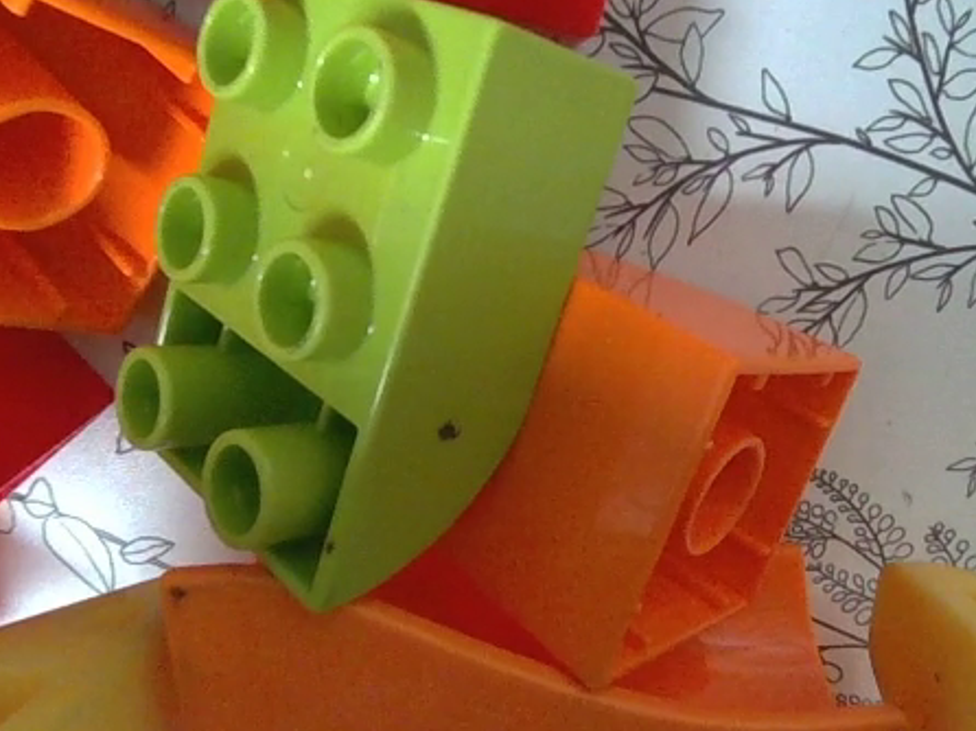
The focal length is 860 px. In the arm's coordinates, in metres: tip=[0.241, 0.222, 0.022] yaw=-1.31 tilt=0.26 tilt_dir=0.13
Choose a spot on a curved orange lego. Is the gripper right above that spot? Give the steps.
Curved orange lego: pixel (502, 701)
Going straight down, the gripper lands at: (560, 607)
Gap right in the image ≈ -0.006 m
Gap up in the image ≈ 0.004 m
Image right, in the arm's axes = (cos(yaw), sin(yaw)) = (cos(-1.31), sin(-1.31)) = (0.258, -0.966)
Image up, in the arm's axes = (-sin(yaw), cos(yaw)) = (0.966, 0.258)
Move = gap right × image right + gap up × image up = -0.006 × (0.258, -0.966) + 0.004 × (0.966, 0.258) = (0.002, 0.007) m
Target = tip + move = (0.241, 0.222) + (0.002, 0.007) = (0.243, 0.229) m
Length of the move = √(0.002² + 0.007²) = 0.007 m
Lined up (within 0.02 m)? 0.007 < 0.02, so yes
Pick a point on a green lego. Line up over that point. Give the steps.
Green lego: pixel (392, 285)
Going straight down, the gripper lands at: (560, 607)
Gap right in the image ≈ -0.013 m
Gap up in the image ≈ 0.040 m
Image right, in the arm's axes = (cos(yaw), sin(yaw)) = (cos(-1.31), sin(-1.31)) = (0.258, -0.966)
Image up, in the arm's axes = (-sin(yaw), cos(yaw)) = (0.966, 0.258)
Move = gap right × image right + gap up × image up = -0.013 × (0.258, -0.966) + 0.040 × (0.966, 0.258) = (0.035, 0.023) m
Target = tip + move = (0.241, 0.222) + (0.035, 0.023) = (0.276, 0.245) m
Length of the move = √(0.035² + 0.023²) = 0.042 m
Already lined up (within 0.02 m)? 0.042 ≥ 0.02, so no
